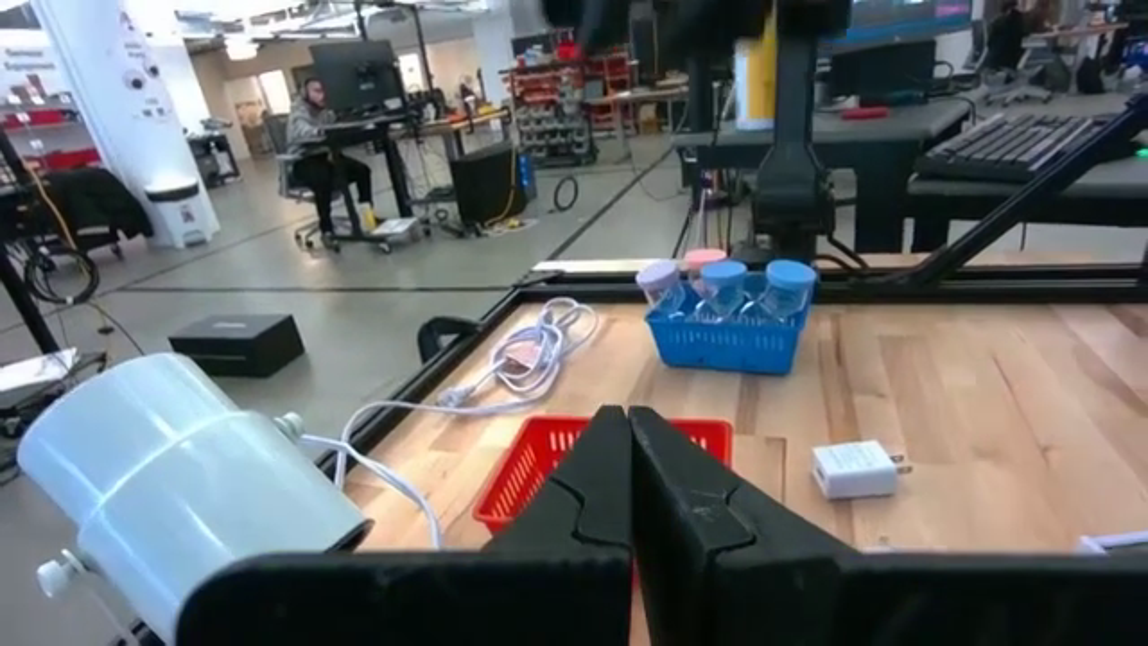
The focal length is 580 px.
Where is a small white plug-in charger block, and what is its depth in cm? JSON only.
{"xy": [854, 467], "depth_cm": 39.7}
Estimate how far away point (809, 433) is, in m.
0.472
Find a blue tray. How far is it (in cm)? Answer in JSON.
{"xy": [714, 347], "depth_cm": 57.2}
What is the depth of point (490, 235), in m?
4.285
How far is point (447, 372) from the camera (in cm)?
64.8
